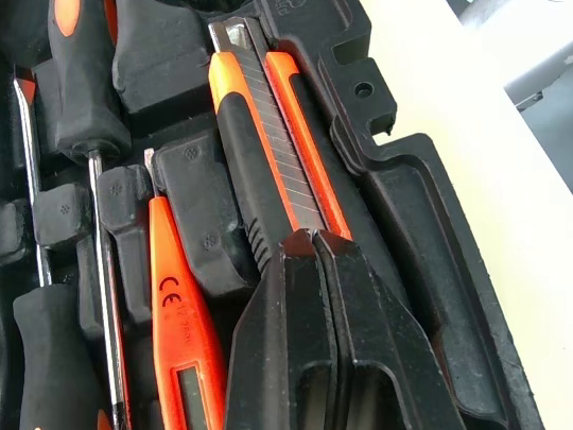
Is a red tester screwdriver in the frame? Reply YES or NO.
Answer:
YES
How far into the scene is the point at x=47, y=348, counting from the camera?
Answer:
roughly 11.3 cm
what is distance of the utility knife located at x=268, y=127 to the camera
Answer:
roughly 11.9 cm
Depth reading at the point at x=466, y=247?
Answer:
roughly 9.5 cm
